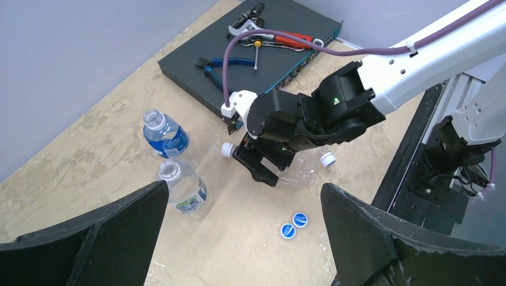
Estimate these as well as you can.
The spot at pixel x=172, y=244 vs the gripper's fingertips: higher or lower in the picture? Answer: Lower.
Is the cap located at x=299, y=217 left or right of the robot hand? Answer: right
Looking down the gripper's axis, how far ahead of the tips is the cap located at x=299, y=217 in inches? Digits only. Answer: 6.1
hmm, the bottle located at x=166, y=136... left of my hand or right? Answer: left
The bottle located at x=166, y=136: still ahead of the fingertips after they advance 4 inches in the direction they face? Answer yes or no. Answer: Yes.
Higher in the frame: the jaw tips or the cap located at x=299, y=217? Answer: The jaw tips.
